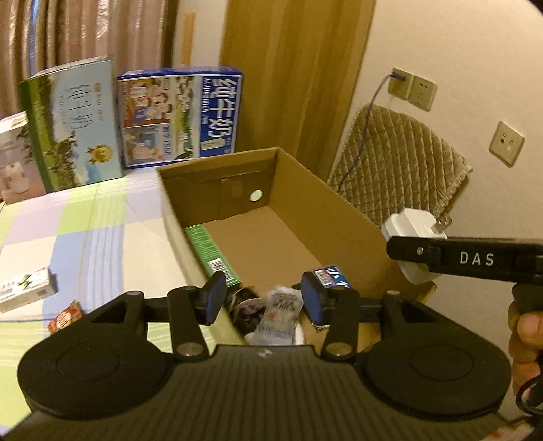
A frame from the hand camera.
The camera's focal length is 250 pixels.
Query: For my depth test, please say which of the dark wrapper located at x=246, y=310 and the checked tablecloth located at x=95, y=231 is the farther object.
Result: It would be the checked tablecloth.
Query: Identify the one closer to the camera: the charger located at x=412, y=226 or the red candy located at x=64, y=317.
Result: It's the charger.
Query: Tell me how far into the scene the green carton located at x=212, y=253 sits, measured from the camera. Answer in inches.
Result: Looks like 12.7 inches.
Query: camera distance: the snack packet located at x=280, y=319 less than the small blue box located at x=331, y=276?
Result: yes
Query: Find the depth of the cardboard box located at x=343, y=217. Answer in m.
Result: It's roughly 0.343 meters from the lens.
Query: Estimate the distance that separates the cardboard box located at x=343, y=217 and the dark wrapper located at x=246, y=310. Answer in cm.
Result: Roughly 18.1 centimeters in a straight line.
